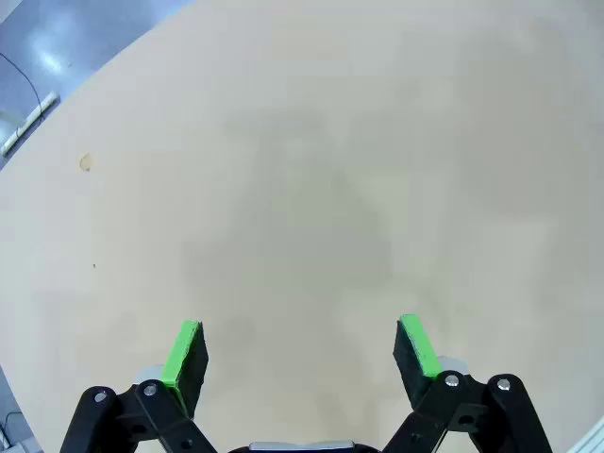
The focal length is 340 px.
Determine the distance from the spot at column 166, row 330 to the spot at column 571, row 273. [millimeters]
347
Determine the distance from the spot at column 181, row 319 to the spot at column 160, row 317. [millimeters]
20
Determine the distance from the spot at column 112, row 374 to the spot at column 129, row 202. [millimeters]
158
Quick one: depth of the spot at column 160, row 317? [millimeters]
263
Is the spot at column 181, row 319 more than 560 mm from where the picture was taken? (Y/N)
N
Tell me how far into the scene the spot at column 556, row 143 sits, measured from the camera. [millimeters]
240
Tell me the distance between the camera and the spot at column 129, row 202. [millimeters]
278
